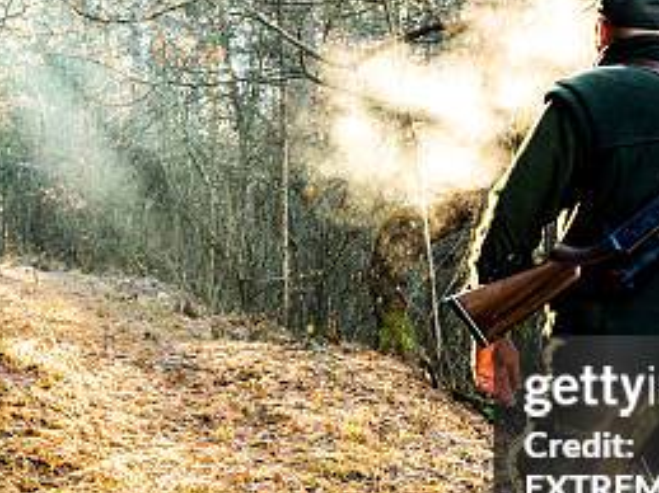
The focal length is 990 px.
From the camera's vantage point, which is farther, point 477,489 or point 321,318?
point 321,318

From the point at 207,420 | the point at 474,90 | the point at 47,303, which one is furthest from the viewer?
the point at 47,303

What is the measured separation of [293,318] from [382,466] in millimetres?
9631

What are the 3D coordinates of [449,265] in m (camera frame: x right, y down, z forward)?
(1.47, 0.23, 12.06)

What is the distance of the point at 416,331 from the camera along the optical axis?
11724mm

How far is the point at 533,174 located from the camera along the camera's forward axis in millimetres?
2740

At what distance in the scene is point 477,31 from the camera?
344 inches

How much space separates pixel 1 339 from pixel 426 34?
4.93 metres

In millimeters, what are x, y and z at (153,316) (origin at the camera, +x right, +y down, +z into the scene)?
(-2382, 953, 13505)

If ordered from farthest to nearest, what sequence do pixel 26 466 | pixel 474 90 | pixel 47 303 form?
pixel 47 303
pixel 474 90
pixel 26 466

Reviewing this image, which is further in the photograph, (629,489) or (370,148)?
(370,148)

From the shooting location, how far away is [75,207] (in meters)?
30.2

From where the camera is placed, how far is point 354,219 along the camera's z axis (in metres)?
13.5

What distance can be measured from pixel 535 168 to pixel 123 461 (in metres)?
3.53

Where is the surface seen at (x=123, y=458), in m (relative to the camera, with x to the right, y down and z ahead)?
(-1.15, 1.19, 5.55)

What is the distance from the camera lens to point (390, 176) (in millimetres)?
10638

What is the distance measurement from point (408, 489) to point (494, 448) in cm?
136

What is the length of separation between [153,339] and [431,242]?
3.23 meters

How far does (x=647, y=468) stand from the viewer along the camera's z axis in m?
2.75

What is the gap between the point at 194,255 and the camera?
2335 centimetres

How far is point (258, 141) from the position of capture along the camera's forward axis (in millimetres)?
19005

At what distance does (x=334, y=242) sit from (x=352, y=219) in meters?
3.34

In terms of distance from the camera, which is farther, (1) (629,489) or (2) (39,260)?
(2) (39,260)
